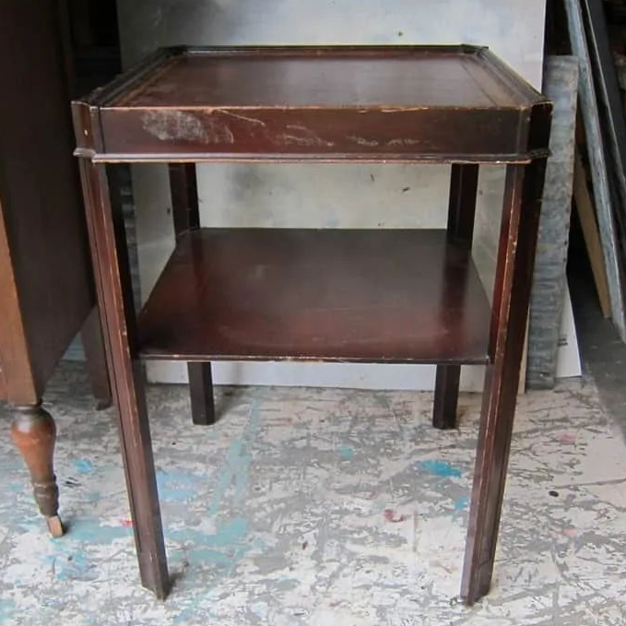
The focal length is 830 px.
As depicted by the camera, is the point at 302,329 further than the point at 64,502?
No

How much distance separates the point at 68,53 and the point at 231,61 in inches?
10.6

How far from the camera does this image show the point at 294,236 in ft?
4.49

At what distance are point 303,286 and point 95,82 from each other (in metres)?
0.62

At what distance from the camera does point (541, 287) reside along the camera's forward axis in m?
1.59

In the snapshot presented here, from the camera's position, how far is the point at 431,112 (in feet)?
2.76

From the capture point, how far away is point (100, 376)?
1567mm

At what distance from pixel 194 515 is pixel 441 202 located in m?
0.70

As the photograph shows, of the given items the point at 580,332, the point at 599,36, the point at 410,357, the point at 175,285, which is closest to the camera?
the point at 410,357

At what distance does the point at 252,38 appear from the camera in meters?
1.41

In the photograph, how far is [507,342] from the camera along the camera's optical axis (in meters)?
0.97

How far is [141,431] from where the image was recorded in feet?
3.40

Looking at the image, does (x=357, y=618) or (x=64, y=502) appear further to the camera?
(x=64, y=502)

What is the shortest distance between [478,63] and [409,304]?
0.36 metres

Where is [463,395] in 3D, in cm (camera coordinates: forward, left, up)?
(163, -29, -16)

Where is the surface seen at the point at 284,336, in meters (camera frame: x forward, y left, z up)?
(1.06, 0.04, -0.03)

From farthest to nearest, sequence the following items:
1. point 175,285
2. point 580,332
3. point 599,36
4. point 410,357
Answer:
1. point 580,332
2. point 599,36
3. point 175,285
4. point 410,357

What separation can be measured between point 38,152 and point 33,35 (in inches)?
6.3

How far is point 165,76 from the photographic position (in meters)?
1.08

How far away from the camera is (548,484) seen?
1370 mm

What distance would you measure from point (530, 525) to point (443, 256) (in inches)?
17.1

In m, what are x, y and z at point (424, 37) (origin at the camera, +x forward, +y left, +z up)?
(1.40, -0.19, 0.46)

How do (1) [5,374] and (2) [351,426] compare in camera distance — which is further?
(2) [351,426]
